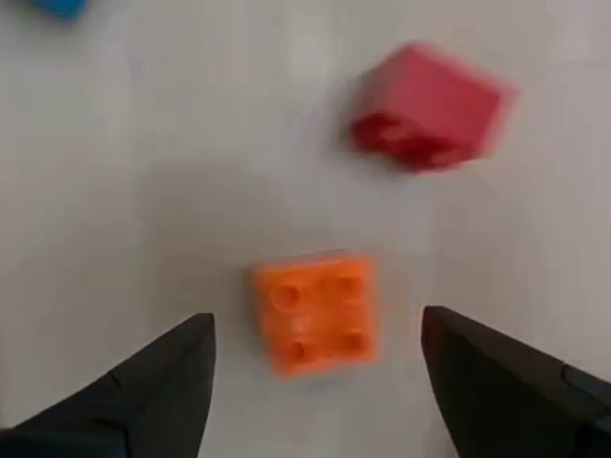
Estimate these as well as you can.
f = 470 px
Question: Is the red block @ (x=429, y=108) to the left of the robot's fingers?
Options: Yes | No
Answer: No

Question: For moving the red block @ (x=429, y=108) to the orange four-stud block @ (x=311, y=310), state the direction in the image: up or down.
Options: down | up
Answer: down

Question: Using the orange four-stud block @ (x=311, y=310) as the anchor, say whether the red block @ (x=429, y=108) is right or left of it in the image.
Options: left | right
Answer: right

